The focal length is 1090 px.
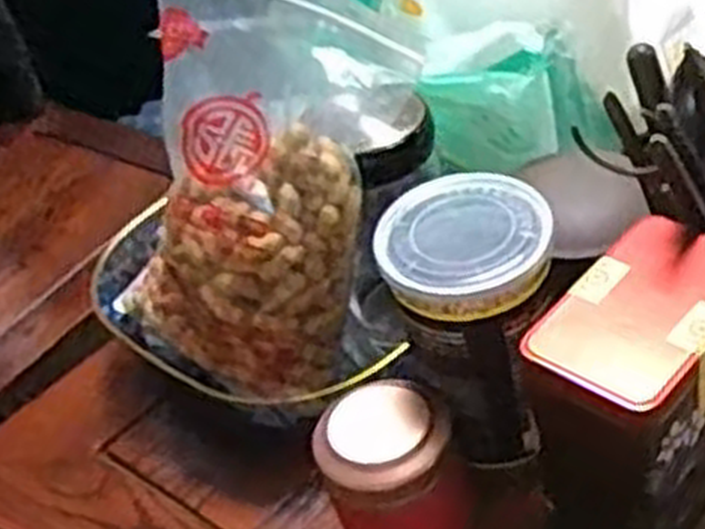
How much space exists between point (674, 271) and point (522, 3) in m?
0.23

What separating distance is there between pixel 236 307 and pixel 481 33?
0.23 meters

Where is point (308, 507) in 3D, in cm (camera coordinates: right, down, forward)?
(-2.3, 13.9, 62.9)

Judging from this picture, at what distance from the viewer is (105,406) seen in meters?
0.72

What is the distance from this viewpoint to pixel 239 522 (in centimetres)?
64.0

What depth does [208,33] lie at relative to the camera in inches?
25.79

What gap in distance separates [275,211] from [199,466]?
17.2 centimetres

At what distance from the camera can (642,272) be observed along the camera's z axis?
20.45 inches

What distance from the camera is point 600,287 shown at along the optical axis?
1.687ft

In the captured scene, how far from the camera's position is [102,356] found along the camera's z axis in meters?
0.76

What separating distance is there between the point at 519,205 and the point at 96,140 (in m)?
1.14

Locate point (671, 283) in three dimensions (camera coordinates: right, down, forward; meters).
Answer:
(0.155, 0.008, 0.512)

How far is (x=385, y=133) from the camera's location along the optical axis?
26.12 inches

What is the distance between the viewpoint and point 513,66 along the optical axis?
67.4 centimetres

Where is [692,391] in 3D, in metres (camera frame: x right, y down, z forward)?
(0.156, 0.058, 0.479)

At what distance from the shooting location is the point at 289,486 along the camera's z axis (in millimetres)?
645
